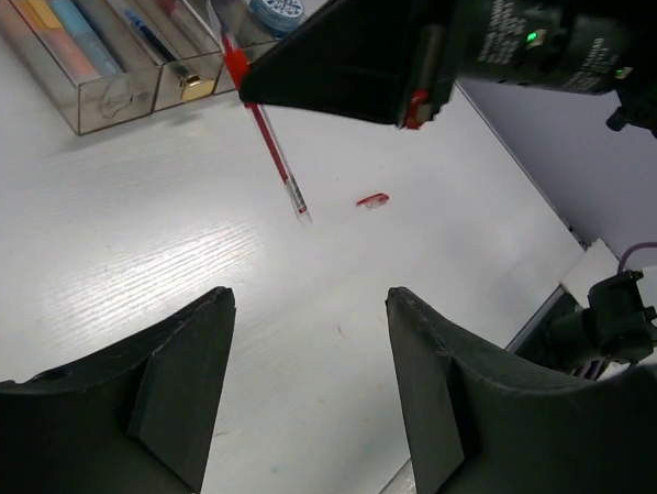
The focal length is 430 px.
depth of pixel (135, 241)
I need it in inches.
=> Approximately 14.8 inches
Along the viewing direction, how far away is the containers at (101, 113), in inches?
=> Approximately 15.4 inches
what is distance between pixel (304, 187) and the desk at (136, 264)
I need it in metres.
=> Approximately 0.207 metres
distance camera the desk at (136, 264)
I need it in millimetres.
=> Approximately 368 millimetres
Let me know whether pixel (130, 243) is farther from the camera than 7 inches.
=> Yes
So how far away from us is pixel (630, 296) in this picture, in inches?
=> Approximately 18.4 inches
